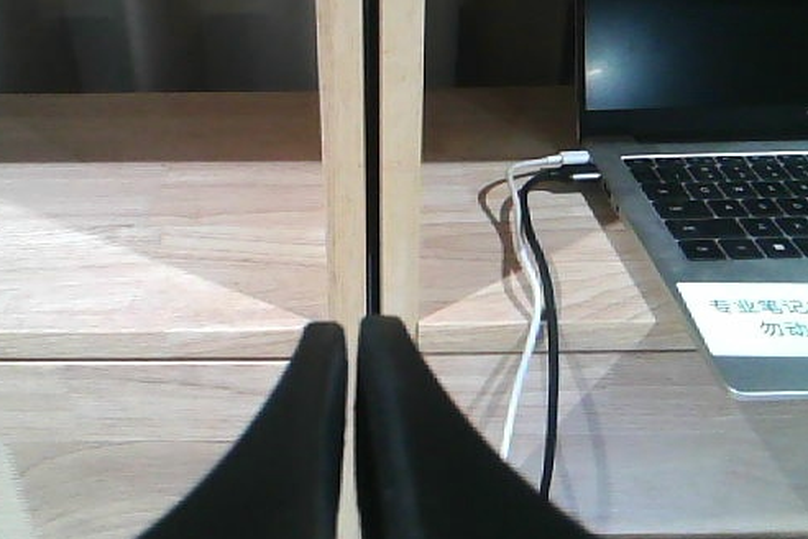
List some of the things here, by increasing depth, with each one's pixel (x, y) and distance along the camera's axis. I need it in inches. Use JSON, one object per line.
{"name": "black wire", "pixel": [549, 314], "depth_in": 15.1}
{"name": "white cable", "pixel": [529, 166], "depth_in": 20.0}

